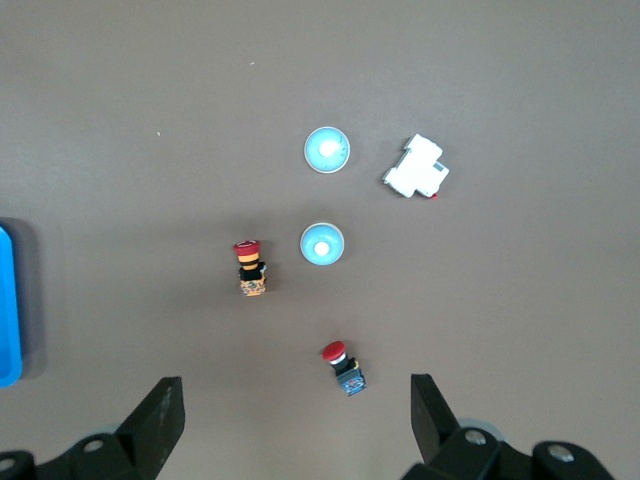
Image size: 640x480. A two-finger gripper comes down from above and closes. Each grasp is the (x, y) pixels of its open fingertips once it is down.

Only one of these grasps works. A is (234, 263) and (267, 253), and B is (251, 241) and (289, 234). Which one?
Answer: A

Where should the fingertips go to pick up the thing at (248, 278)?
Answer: [[234, 268], [272, 263]]

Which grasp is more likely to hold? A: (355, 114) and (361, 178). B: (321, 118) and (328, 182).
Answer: B

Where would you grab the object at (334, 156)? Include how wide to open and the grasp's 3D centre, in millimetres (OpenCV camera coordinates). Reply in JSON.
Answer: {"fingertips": [[299, 157], [355, 143]], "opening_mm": 81, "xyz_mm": [7, -128, 545]}

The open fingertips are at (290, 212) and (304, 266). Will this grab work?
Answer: No

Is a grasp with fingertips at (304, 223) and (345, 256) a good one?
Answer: Yes

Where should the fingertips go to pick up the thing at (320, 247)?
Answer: [[295, 239], [349, 246]]

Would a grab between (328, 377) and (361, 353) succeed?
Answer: Yes

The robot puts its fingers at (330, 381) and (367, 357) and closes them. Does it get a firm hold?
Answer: Yes

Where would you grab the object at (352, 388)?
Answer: [[330, 374], [362, 356]]

